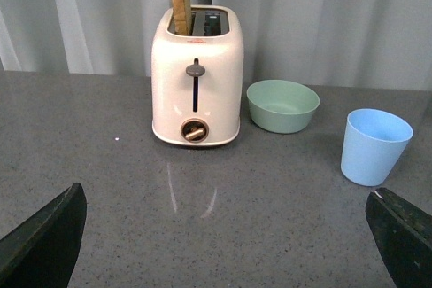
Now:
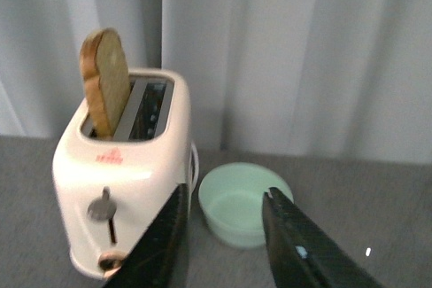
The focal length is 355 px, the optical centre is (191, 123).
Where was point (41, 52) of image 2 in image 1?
out of view
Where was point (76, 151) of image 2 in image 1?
[170, 38]
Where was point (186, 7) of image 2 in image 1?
out of view
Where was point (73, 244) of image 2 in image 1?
[158, 118]
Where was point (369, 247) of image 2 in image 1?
hidden
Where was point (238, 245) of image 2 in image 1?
[279, 130]
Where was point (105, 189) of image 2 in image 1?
[196, 59]
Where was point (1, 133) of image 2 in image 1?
[71, 71]
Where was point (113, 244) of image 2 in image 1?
[195, 110]
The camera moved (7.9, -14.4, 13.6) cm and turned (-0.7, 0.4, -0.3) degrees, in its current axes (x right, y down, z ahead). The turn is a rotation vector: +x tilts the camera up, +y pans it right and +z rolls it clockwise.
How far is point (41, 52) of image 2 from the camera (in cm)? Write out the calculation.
Match in image 1: out of view, so can't triangulate
Depth by eye ≈ 55.9 cm
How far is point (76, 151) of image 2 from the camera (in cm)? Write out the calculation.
Match in image 1: (170, 38)
Lens distortion: small
With the camera's turn undone = (170, 38) rotated by (0.7, -0.4, 0.3) degrees = (168, 33)
Parallax in y = 33 - 151 = -118 px
Pixels from centre = 33 - 123 = -90 px
Depth = (focal length × move down - pixels from centre × move ahead) / parallax = (355 × (-14.4) - (-90) × 13.6) / (-118) = (-5112 - (-1224)) / (-118) = -3888 / (-118) = 32.9 cm
